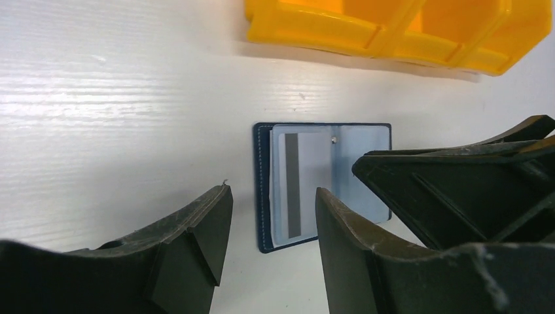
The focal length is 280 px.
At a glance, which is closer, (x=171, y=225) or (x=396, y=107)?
(x=171, y=225)

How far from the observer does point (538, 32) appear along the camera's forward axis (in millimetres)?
330

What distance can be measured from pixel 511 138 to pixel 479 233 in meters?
0.076

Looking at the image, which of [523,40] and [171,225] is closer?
[171,225]

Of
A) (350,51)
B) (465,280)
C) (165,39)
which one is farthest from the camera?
(350,51)

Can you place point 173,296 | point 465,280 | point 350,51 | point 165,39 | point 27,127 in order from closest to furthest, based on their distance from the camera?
point 465,280 < point 173,296 < point 27,127 < point 165,39 < point 350,51

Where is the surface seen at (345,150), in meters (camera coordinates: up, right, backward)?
(0.009, 0.060, -0.265)

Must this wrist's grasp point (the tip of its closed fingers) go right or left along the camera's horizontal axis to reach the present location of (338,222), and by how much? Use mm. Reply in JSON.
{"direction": "right", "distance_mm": 23}

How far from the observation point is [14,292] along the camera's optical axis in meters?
0.035

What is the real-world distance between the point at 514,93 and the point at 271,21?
472mm

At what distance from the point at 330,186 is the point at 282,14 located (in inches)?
5.70

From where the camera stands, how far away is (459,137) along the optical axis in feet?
1.237

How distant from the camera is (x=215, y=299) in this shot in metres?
0.211

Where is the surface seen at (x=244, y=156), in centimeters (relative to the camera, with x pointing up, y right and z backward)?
(0.3, -2.8, -21.8)

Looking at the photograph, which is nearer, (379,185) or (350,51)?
(379,185)

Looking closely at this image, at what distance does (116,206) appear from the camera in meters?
0.175

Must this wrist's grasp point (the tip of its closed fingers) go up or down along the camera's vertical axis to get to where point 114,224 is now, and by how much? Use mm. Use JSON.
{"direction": "down", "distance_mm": 23}

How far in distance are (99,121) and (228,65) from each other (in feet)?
0.304

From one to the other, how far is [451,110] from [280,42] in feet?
0.905

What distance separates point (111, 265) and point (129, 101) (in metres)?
0.154

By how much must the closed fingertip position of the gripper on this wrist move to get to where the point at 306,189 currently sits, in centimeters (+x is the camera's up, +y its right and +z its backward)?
(-0.8, 2.6, -9.3)

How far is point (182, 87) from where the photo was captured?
19.2cm

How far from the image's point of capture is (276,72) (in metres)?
0.230

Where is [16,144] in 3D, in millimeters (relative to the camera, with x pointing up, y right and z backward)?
(8, -141, -149)

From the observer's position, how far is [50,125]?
0.156m

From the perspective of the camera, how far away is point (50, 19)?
15.5 centimetres

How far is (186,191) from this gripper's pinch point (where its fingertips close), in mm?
77
